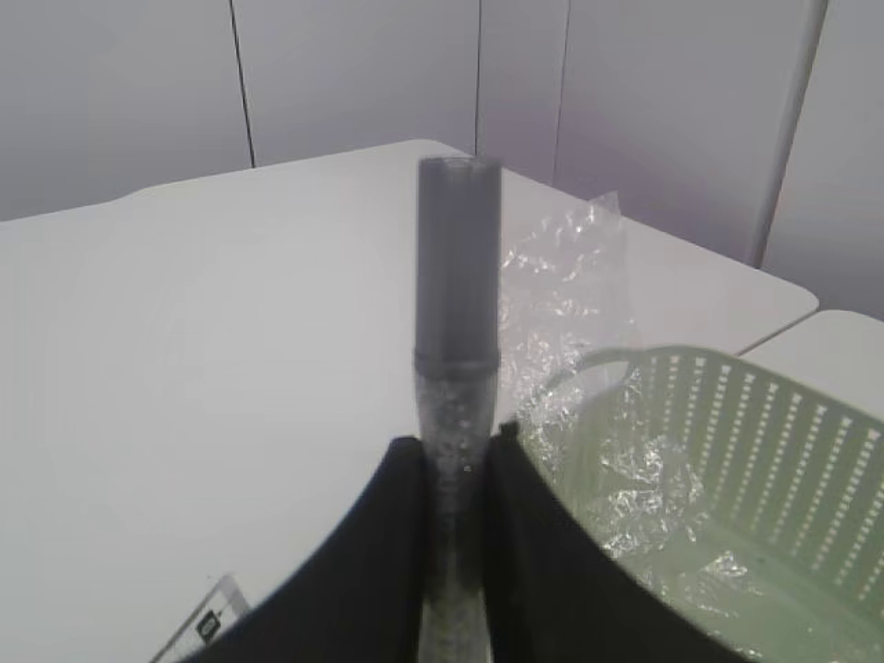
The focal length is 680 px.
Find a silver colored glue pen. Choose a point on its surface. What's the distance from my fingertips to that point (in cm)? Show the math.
Where the fingertips would meet: at (458, 509), depth ≈ 12.0 cm
Silver colored glue pen: at (456, 347), depth ≈ 10.0 cm
Forward = object depth − fingertip depth = 10.0 − 12.0 = -2.0 cm
Right of the fingertips ≈ -0.1 cm
Down from the fingertips ≈ -3.0 cm
Total distance = √(forward² + right² + down²) = √((-2.0)² + (-0.1)² + (-3.0)²) = 3.6 cm
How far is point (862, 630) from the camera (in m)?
0.30
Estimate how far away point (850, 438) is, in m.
0.30
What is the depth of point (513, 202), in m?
0.77
